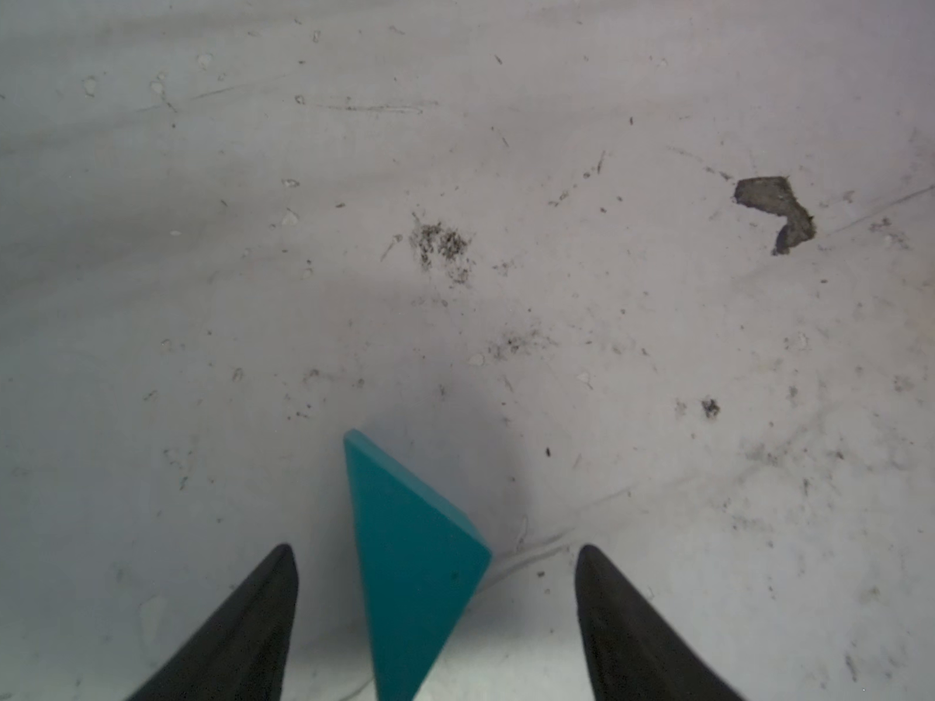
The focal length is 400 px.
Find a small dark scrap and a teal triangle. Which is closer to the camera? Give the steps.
Small dark scrap: pixel (763, 193), depth ≈ 14.0 cm
Teal triangle: pixel (421, 546), depth ≈ 8.3 cm
Depths: 8.3 < 14.0
Closer to the camera: teal triangle
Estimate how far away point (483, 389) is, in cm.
11.9
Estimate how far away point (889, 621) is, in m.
0.12
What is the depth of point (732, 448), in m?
0.13
